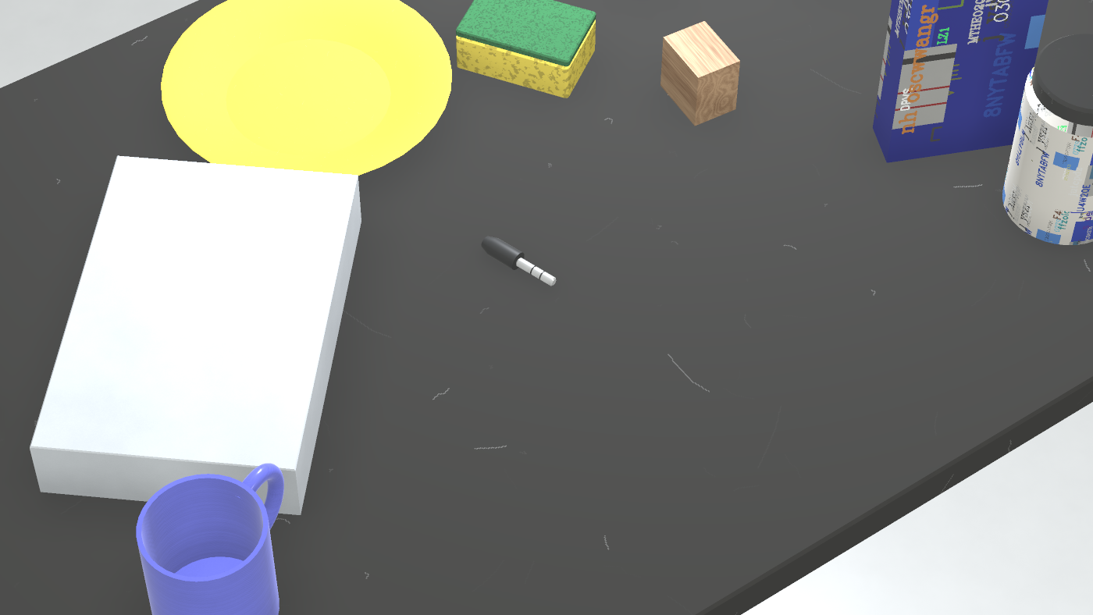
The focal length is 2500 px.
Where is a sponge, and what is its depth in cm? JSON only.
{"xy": [527, 43], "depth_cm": 174.9}
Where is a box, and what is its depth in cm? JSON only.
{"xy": [200, 329], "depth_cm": 156.6}
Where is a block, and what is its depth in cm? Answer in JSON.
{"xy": [699, 72], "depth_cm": 171.7}
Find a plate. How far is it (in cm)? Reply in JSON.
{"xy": [307, 83], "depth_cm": 176.9}
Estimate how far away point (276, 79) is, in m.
1.77
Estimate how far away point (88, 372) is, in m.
1.54
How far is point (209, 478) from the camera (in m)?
1.45
